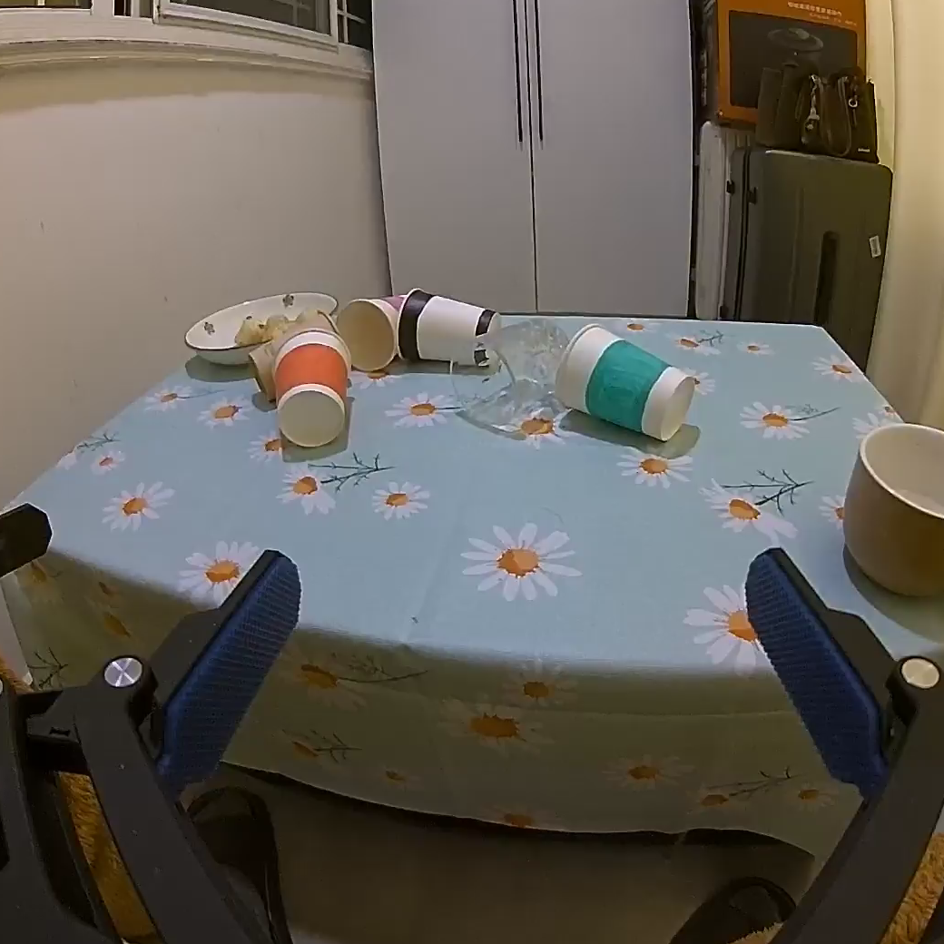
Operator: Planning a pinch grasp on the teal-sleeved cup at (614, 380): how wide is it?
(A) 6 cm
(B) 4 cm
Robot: (A) 6 cm
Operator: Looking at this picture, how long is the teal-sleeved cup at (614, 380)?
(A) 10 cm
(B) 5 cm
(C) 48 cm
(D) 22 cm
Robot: (A) 10 cm
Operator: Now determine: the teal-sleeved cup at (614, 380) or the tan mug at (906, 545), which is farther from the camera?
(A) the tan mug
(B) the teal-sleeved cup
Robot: (B) the teal-sleeved cup
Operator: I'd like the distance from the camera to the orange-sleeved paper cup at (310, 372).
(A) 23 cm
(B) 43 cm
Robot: (B) 43 cm
